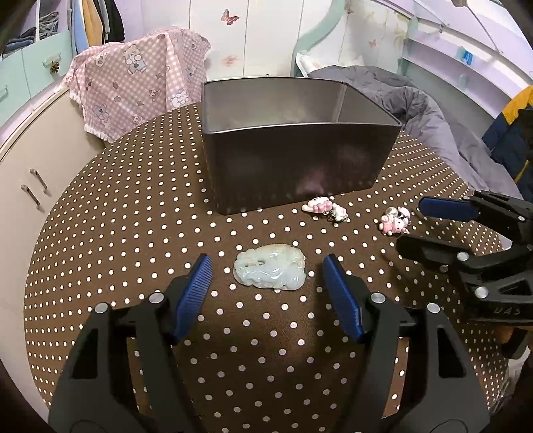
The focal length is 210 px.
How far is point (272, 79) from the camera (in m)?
0.16
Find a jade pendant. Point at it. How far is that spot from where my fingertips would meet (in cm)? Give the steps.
Where the fingertips would meet: at (267, 260), depth: about 13.1 cm
Jade pendant: at (269, 268), depth: about 11.7 cm
Forward = object depth - fingertip depth = 11.7 - 13.1 = -1.4 cm
Right of the fingertips: about 0.2 cm
Down from the fingertips: about 0.1 cm
Straight-line distance = sqrt(forward^2 + right^2 + down^2) = sqrt((-1.4)^2 + 0.2^2 + 0.1^2) = 1.4 cm
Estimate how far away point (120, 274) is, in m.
0.11
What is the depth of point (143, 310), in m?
0.06
